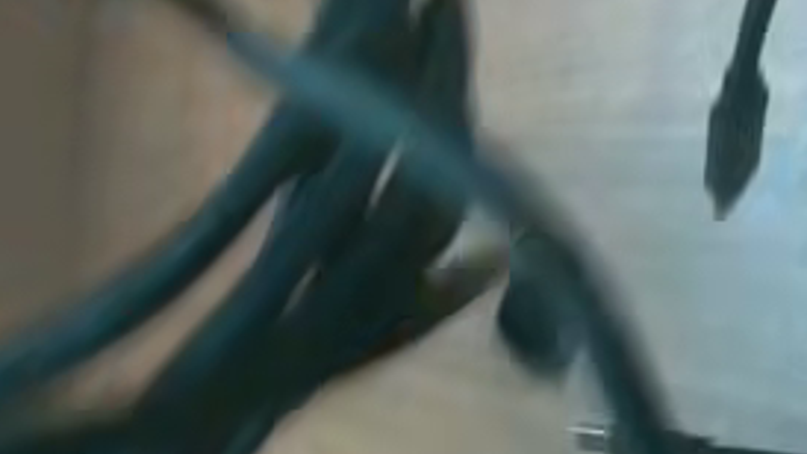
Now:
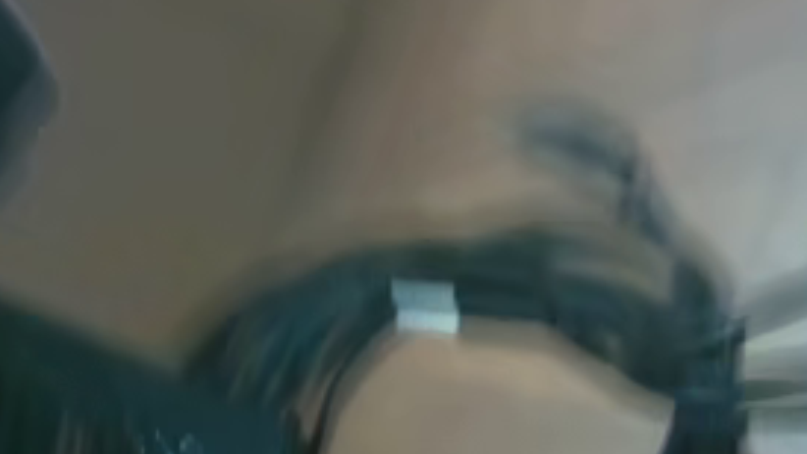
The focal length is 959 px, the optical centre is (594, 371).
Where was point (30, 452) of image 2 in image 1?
out of view
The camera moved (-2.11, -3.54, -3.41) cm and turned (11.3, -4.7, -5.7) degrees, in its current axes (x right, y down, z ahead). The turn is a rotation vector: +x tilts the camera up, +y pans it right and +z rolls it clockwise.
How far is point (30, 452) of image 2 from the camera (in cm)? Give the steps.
In image 1: out of view, so can't triangulate
Estimated depth ~ 14.9 cm
